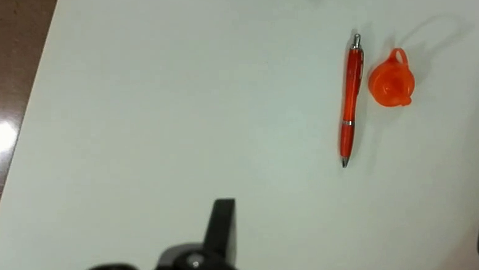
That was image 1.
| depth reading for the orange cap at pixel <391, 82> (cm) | 42 |
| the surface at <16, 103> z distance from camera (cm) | 128 |
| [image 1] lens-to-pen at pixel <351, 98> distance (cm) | 43 |
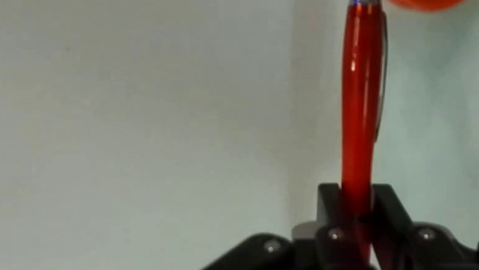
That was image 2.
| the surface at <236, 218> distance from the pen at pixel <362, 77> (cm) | 10 |
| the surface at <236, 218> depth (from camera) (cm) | 21 |
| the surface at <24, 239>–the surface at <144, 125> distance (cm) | 8 |
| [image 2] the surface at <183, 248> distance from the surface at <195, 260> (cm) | 1 |
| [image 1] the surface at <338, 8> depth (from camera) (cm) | 40 |
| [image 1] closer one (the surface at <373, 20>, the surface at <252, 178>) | surface at <373, 20> |
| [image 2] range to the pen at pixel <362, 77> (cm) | 14 |
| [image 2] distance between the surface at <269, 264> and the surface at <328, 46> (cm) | 11 |
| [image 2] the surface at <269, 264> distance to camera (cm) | 11 |
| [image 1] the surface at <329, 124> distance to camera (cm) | 45 |
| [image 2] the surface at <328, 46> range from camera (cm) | 19 |
